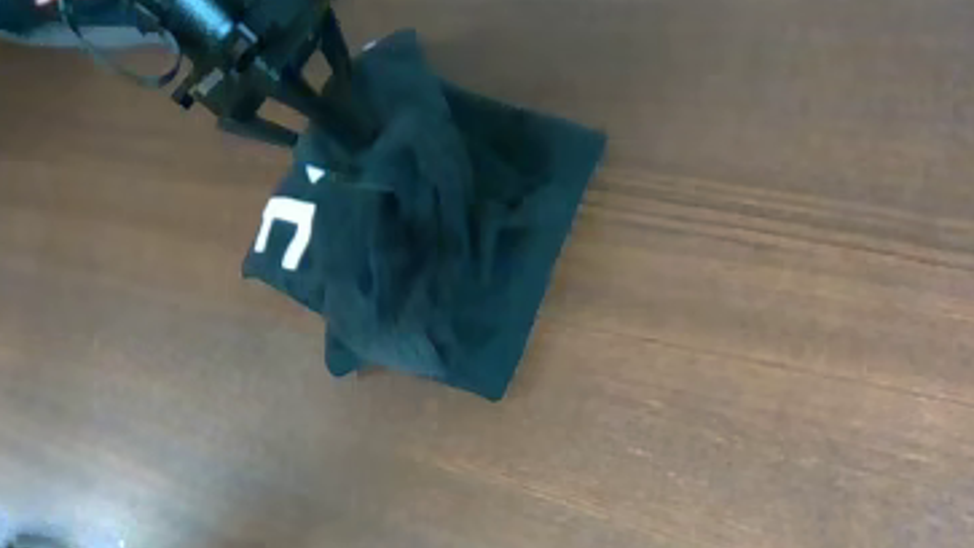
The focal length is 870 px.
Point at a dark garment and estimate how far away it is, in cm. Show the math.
Pixel: (446, 205)
Endpoints: (355, 368), (478, 97)
Apparent size = sqrt((478 - 355)**2 + (368 - 97)**2) = 298 px
True size ~ 20.0 cm
Distance from the camera = focal length * true size / apparent size = 870 * 20.0 / 298 = 58.4 cm
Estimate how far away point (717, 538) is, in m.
0.45
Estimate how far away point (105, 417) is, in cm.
64.0
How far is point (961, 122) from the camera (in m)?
0.48
